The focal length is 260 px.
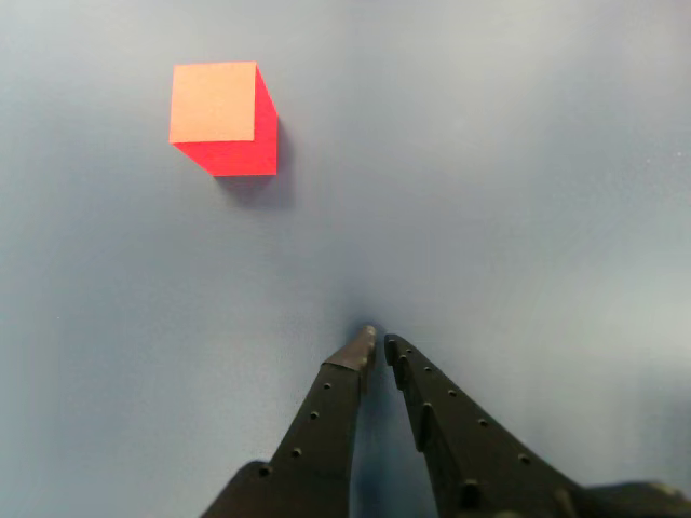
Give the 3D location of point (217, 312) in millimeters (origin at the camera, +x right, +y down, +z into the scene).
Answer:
(-61, 27, 135)

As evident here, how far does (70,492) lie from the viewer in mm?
128

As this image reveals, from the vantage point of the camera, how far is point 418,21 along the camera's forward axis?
148mm

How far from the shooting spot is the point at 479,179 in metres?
0.139

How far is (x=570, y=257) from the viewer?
134 mm

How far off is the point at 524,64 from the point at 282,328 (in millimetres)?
193

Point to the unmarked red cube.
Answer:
[225,117]

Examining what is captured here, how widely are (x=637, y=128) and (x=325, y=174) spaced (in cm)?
17.0

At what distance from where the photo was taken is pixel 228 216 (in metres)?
0.139

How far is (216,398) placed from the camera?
13.1 cm

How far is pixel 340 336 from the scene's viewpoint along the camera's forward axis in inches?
5.21

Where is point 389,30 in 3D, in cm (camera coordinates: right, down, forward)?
(2.9, -12.8, 14.8)

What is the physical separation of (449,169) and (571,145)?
66 millimetres

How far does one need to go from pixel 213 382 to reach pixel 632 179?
9.42 inches

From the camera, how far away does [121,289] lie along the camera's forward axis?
13.7cm
